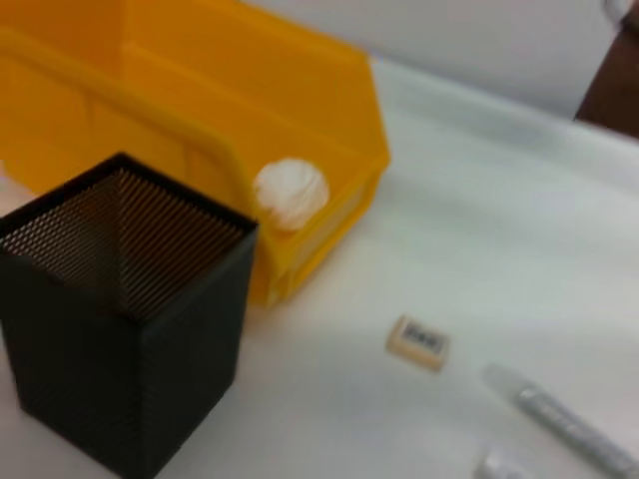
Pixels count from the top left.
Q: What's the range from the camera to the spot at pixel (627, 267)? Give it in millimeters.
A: 510 mm.
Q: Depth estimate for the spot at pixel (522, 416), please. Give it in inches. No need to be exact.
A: 15 in.
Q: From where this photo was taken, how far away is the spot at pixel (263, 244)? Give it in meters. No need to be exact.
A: 0.34 m.
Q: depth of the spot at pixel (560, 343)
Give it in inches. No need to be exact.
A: 17 in.
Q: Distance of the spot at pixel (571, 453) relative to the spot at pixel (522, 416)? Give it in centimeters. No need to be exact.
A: 3 cm.
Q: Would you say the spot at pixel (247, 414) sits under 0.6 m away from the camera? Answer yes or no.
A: Yes.
